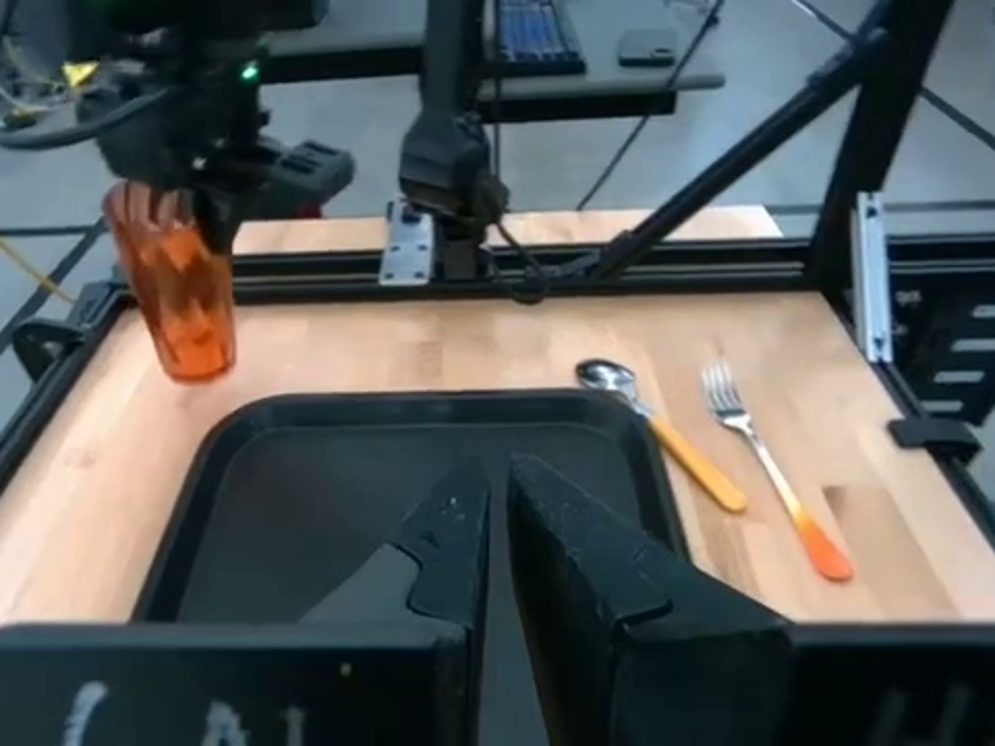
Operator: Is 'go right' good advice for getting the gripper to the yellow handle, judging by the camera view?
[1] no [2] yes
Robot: 2
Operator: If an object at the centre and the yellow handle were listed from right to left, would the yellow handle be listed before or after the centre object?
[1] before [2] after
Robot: 1
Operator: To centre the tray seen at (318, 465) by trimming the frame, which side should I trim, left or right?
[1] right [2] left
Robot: 1
